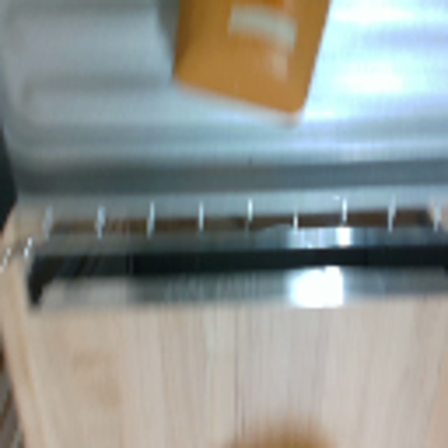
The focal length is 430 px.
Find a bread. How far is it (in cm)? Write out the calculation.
Position in the image: (246, 50)
Endpoints: (178, 48), (314, 58)
Size in the image = √((314 - 178)² + (58 - 48)²) = 136 px
Actual size ≈ 4.4 cm
Depth = focal length · actual size / size in the image = 430 · 4.4 / 136 = 13.9 cm
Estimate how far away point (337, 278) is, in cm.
26.6
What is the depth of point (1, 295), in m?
0.273
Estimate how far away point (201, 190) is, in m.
0.175
